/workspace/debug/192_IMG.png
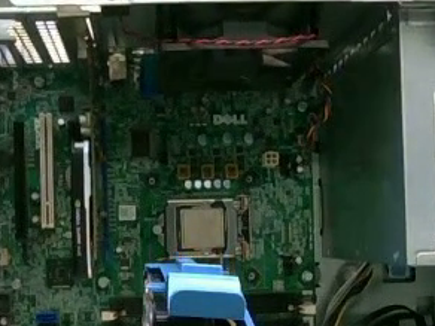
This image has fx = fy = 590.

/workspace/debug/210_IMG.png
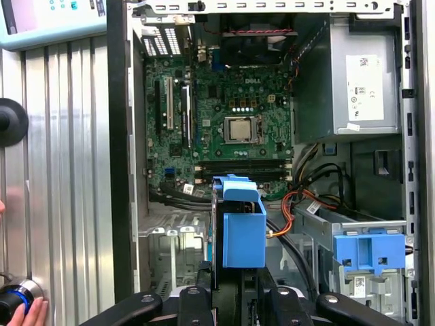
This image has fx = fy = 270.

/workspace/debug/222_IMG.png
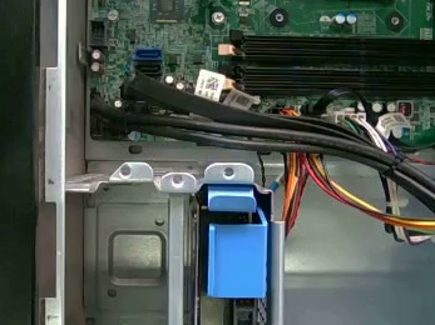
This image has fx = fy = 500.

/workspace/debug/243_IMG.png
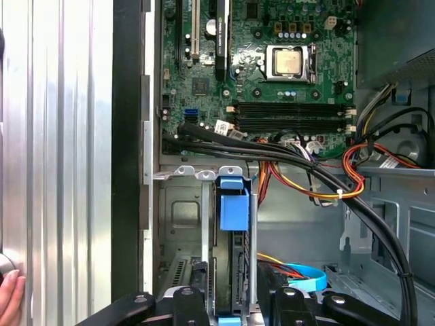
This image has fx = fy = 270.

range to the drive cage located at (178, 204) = 35 centimeters
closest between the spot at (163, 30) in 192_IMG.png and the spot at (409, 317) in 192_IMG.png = the spot at (163, 30) in 192_IMG.png
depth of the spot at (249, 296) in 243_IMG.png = 21 centimeters
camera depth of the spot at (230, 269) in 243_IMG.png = 21 centimeters
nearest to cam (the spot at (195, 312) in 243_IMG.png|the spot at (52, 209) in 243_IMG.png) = the spot at (195, 312) in 243_IMG.png
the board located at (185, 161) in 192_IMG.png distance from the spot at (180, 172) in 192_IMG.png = 1 centimeter
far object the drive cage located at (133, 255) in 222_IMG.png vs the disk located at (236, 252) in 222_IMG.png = the drive cage
